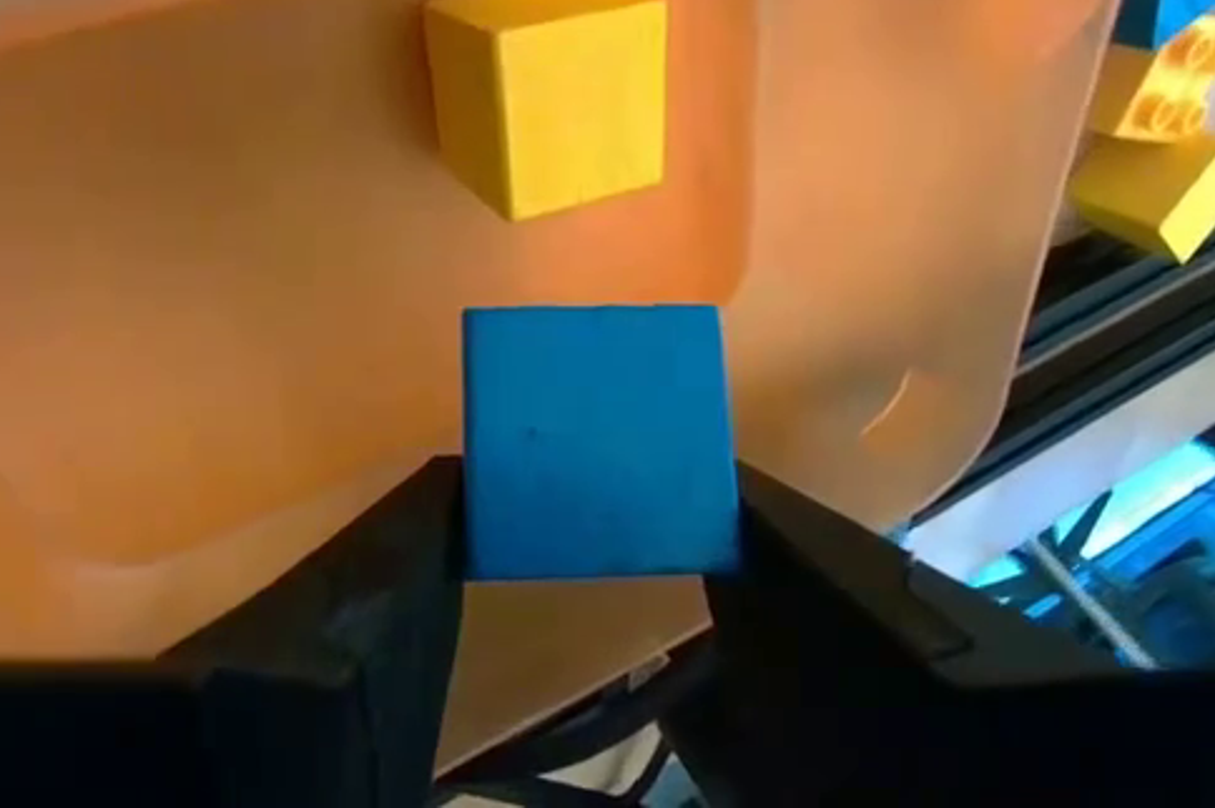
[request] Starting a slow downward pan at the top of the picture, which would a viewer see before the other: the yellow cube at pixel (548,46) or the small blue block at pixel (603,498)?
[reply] the yellow cube
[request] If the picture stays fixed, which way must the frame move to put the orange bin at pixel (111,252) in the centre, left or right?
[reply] left
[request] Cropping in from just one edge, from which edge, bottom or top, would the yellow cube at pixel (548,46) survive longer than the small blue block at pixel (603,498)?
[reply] bottom
